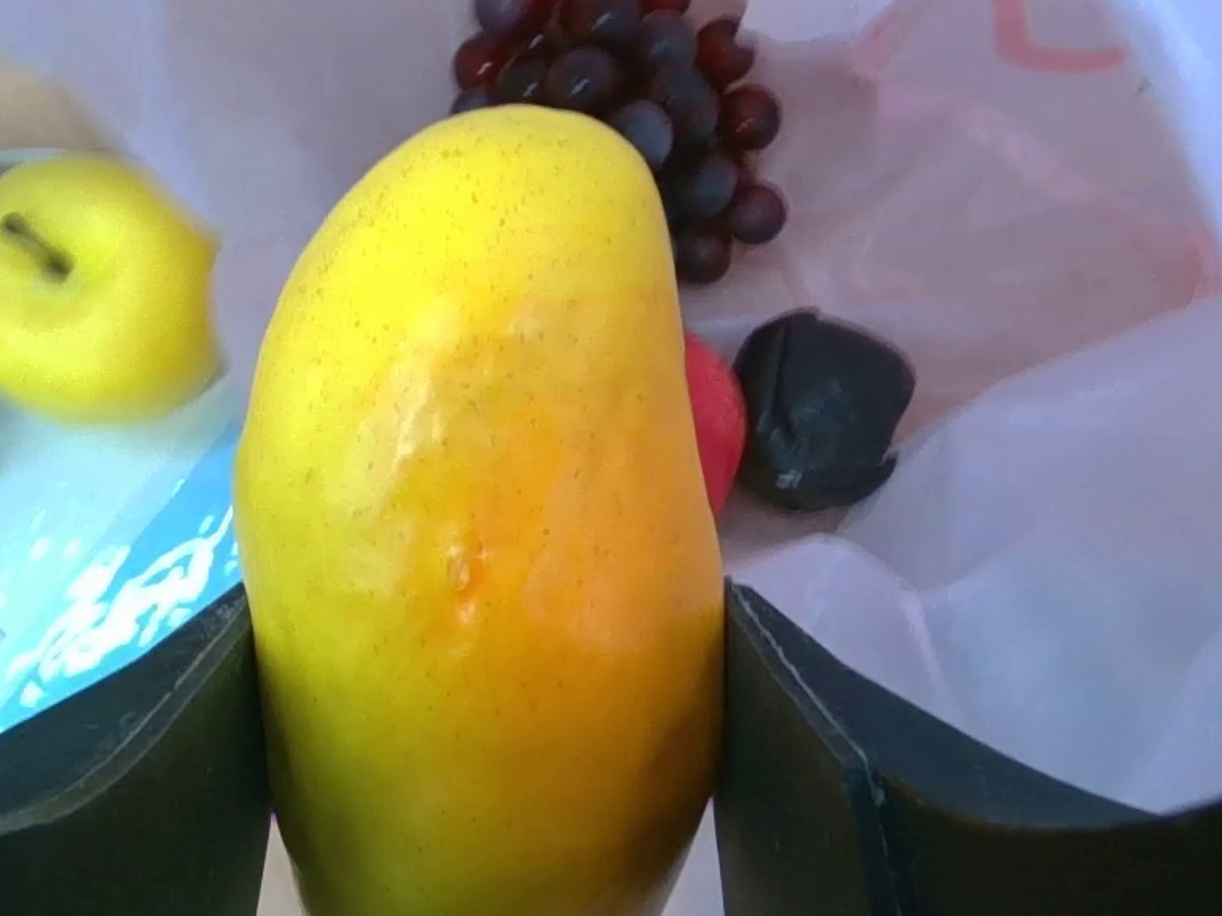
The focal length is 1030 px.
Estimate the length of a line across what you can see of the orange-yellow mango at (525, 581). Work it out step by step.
True size ≈ 5.3 cm
Edges: (251, 618), (719, 555)
Size in pixels = √((719 - 251)² + (618 - 555)²) = 472 px
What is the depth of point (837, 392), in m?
0.290
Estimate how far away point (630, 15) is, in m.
0.291
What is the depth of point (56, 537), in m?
0.327
